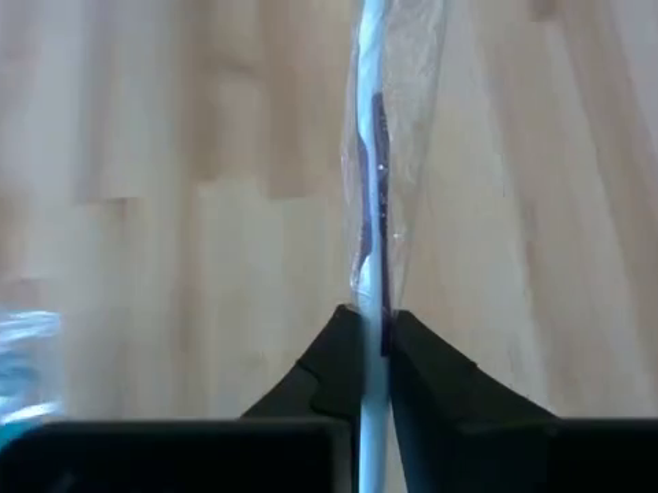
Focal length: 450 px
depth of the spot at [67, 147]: 30 cm
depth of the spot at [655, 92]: 22 cm
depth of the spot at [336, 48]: 27 cm
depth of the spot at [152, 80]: 30 cm
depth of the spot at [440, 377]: 7 cm
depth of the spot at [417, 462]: 7 cm
